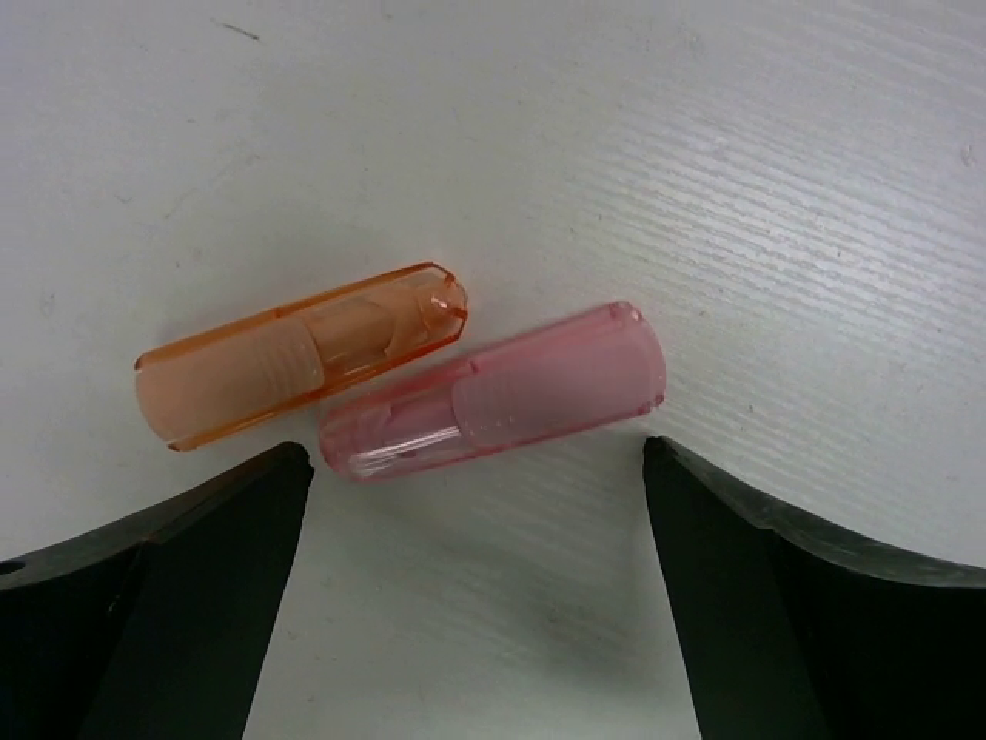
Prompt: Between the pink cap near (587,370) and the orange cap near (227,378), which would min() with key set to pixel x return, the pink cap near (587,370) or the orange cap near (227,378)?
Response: The orange cap.

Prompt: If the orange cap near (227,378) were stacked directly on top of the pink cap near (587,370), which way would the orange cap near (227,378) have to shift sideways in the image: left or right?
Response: Right.

